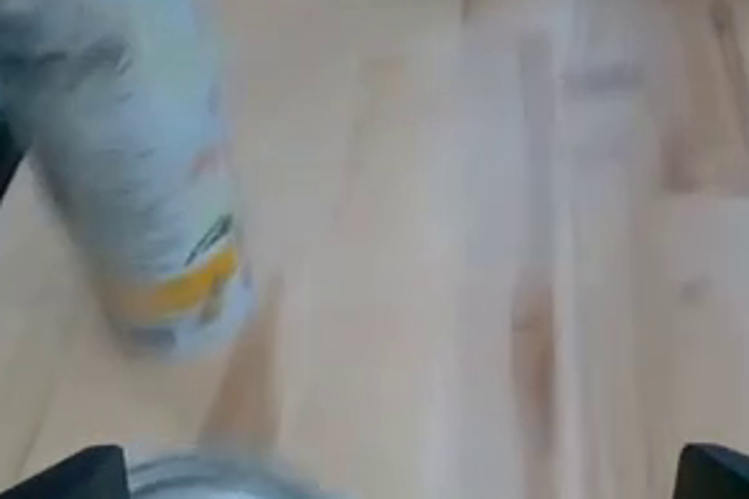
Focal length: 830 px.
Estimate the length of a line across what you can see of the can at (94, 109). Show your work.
Real size ≈ 5.4 cm
Opposite edges: (10, 123), (217, 89)
Size in the image = √((217 − 10)² + (123 − 89)²) = 210 px
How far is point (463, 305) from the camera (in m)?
0.310
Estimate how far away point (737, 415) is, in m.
0.279
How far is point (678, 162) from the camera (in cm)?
34.4
